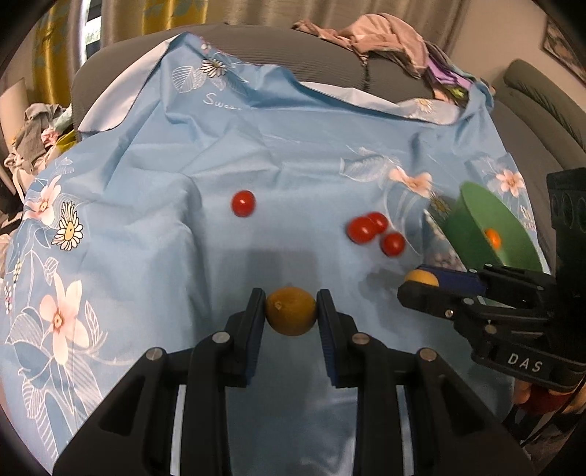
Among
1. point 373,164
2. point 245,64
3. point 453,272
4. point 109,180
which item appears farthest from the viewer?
point 245,64

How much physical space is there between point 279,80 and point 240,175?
1.019ft

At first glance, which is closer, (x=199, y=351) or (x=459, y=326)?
(x=199, y=351)

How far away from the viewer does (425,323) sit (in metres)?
0.193

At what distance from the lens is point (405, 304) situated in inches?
5.02

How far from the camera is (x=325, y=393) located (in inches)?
5.70

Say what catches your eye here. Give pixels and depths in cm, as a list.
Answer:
- yellow fruit [290, 316]: 10.3 cm

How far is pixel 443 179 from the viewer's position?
0.398m

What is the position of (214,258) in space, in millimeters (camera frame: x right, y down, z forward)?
(-75, 17, 201)

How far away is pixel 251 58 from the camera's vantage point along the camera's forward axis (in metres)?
0.355

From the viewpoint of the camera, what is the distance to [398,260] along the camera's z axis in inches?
9.38

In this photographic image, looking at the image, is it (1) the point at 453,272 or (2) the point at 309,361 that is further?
(2) the point at 309,361

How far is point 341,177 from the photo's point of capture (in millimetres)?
286

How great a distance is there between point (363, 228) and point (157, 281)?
0.677ft

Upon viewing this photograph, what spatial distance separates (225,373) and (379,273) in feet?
0.645

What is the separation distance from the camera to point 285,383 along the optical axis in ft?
0.478

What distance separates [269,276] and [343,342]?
0.432ft

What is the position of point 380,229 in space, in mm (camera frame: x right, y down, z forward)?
(100, -12, 246)
